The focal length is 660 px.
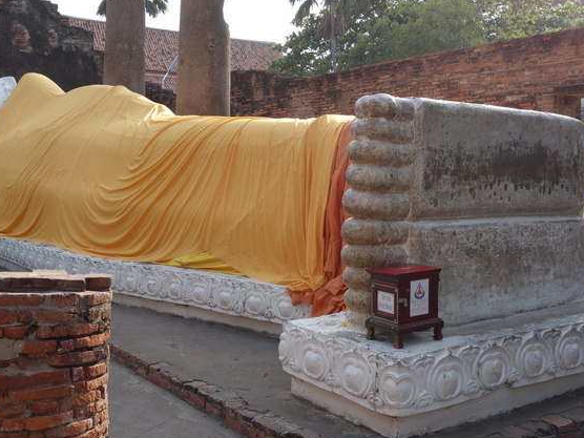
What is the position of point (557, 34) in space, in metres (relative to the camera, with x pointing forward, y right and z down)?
(7.29, 2.87, -2.00)

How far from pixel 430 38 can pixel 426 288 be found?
1497cm

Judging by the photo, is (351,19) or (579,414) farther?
(351,19)

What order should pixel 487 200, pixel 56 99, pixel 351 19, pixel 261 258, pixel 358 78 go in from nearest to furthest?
pixel 487 200
pixel 261 258
pixel 56 99
pixel 358 78
pixel 351 19

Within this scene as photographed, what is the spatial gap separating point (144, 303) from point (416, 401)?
10.6 feet

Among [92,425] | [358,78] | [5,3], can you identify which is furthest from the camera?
[5,3]

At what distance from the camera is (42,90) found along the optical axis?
8.19 m

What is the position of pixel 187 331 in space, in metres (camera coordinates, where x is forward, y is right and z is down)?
(4.68, -0.75, 0.81)

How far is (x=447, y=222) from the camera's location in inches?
132

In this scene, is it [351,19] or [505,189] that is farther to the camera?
[351,19]

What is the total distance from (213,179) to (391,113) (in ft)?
7.71

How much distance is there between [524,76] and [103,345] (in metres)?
6.68

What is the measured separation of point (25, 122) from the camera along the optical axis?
7.92 metres

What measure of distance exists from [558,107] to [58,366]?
22.3ft

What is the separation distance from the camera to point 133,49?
10.7 metres

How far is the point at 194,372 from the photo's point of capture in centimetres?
369

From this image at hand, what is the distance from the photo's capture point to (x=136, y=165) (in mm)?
5763

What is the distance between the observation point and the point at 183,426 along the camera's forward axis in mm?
3085

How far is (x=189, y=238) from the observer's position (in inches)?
206

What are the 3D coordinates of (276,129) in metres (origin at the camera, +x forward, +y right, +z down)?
(4.87, -0.11, -0.66)

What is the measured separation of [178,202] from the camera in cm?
542

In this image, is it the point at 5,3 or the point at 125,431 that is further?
the point at 5,3

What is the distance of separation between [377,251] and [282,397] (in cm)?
88
